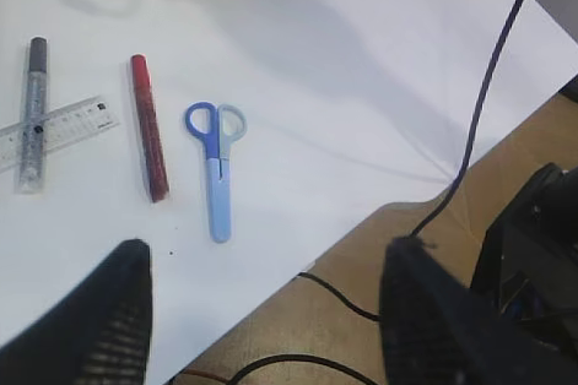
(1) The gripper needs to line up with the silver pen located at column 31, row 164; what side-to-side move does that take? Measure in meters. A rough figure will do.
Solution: left by 0.16 meters
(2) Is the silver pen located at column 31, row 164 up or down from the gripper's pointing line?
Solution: down
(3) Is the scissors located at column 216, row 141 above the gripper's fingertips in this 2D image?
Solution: yes
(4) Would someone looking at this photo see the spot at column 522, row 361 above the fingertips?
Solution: no
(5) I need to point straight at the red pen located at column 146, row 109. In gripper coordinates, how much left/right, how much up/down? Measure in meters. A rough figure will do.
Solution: left by 0.09 meters, down by 0.09 meters
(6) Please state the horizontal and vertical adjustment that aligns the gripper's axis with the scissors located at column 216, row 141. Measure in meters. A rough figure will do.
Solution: left by 0.04 meters, down by 0.12 meters
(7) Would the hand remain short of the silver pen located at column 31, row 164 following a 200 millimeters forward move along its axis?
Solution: yes
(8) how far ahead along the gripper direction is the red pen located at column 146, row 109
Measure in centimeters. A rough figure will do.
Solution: 35 centimeters
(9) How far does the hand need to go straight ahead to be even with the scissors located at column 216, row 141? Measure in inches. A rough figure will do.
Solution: 14 inches
